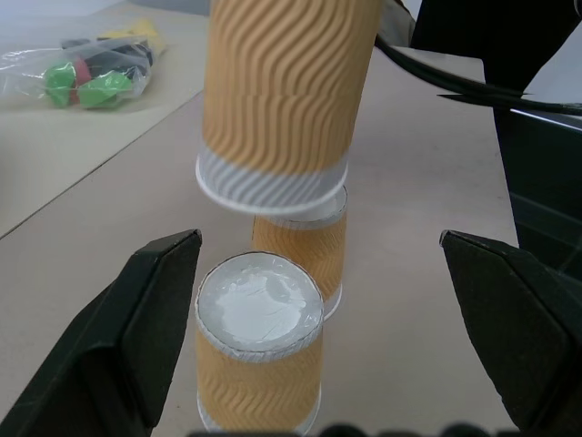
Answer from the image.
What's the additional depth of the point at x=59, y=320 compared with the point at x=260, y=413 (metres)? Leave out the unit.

0.076

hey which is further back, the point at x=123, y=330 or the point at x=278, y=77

point at x=278, y=77

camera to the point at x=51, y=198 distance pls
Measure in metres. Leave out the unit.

0.302

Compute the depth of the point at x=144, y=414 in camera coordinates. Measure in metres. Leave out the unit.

0.067

